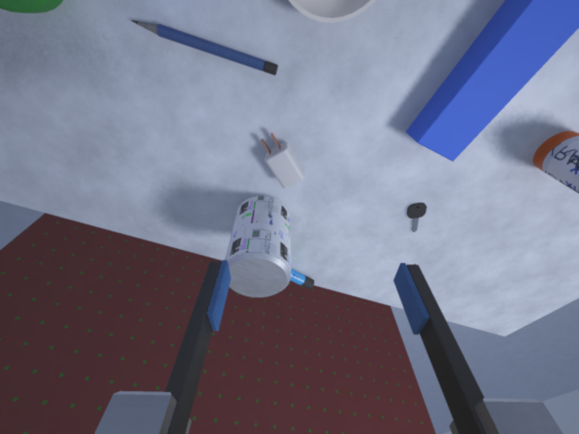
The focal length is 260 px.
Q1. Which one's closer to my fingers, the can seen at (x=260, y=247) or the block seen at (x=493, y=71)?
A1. the can

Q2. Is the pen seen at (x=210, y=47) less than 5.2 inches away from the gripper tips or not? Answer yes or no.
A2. no

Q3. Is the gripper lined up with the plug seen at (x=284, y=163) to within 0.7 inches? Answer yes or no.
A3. no

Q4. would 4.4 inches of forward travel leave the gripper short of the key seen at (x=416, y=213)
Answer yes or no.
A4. yes

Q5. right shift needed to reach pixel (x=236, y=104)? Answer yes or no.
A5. no

